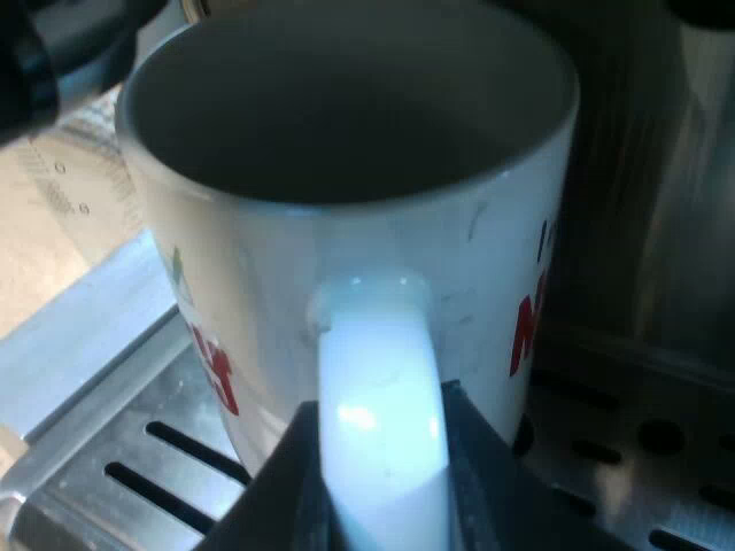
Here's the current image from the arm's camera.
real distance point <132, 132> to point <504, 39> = 0.078 metres
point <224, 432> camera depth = 0.193 metres
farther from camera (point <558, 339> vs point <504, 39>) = point <558, 339>
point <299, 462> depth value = 0.084 metres
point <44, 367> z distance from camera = 0.230 metres
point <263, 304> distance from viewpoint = 0.114 metres
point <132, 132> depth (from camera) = 0.122 metres
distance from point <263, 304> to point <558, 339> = 0.108 metres
